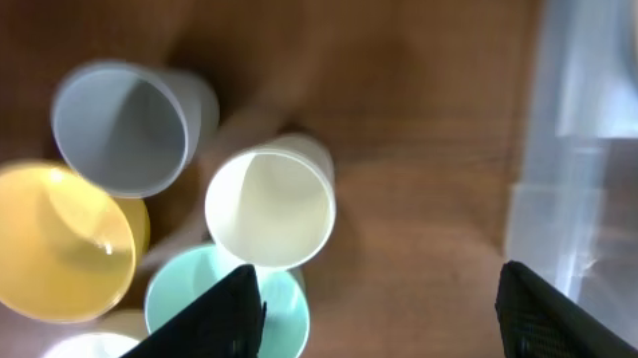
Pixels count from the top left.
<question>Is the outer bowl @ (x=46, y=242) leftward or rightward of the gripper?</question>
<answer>Left.</answer>
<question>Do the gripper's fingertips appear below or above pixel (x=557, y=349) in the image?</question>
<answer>Above.</answer>
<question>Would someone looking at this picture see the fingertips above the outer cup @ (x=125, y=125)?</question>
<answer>No.</answer>
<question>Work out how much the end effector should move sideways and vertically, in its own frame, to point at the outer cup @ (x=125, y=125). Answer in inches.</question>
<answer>Left: 7 inches / down: 2 inches.</answer>
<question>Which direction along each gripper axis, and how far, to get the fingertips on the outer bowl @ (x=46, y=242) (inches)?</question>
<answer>Left: 11 inches / down: 6 inches / forward: 8 inches.</answer>
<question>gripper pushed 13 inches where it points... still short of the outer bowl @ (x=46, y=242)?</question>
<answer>No.</answer>
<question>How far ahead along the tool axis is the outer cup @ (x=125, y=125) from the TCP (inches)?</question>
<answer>~8 inches.</answer>
